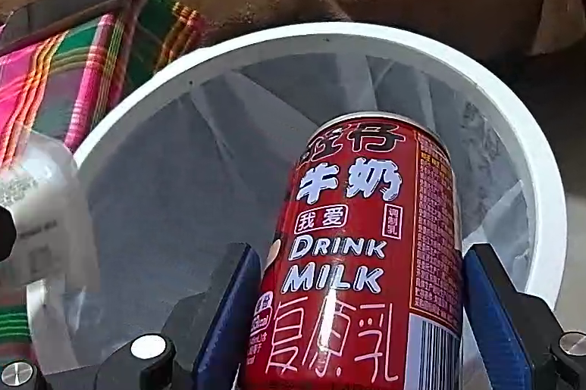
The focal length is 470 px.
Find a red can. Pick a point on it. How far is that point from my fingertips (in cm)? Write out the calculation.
Where the fingertips would meet: pixel (358, 269), depth ~ 12.9 cm
Red can: pixel (352, 360), depth ~ 7.7 cm
Ahead = object depth - fingertip depth = 7.7 - 12.9 = -5.2 cm
Right of the fingertips ~ -0.2 cm
Down from the fingertips ~ 0.3 cm
Straight-line distance = sqrt(ahead**2 + right**2 + down**2) = sqrt((-5.2)**2 + (-0.2)**2 + 0.3**2) = 5.2 cm
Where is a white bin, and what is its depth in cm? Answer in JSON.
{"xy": [183, 173], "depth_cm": 26.6}
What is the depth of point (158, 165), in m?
0.254
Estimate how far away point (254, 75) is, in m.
0.269
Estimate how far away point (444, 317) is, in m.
0.092
